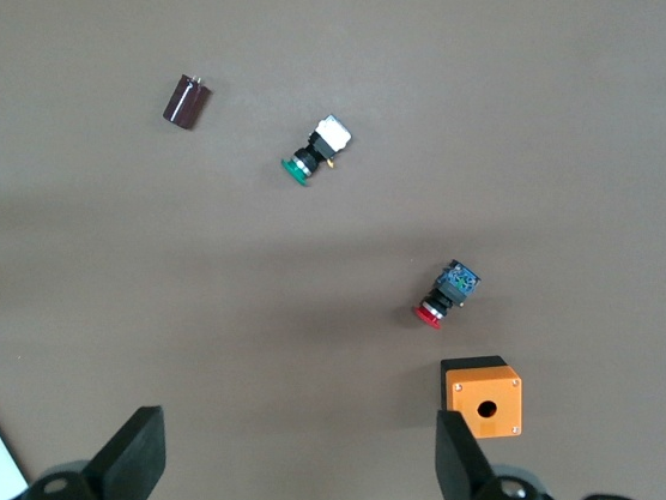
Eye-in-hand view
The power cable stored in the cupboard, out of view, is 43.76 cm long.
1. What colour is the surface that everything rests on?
Greyish brown
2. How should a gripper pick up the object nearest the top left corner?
Gently by its sides, avoiding the terminals
3. please estimate depth for the orange box seen at (x=485, y=398)
(Unit: meters) No need to be exact.
0.51m from the camera.
4. How far does the camera sit from pixel (x=359, y=485)? (Unit: meters) No need to be exact.
That's 0.61m.
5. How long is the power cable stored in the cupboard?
43.76 cm
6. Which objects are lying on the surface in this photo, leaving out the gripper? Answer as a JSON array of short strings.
["dark brown cylinder with metal terminals", "push button with green head and white block", "push button with red head and blue block", "orange and black box with a round hole"]
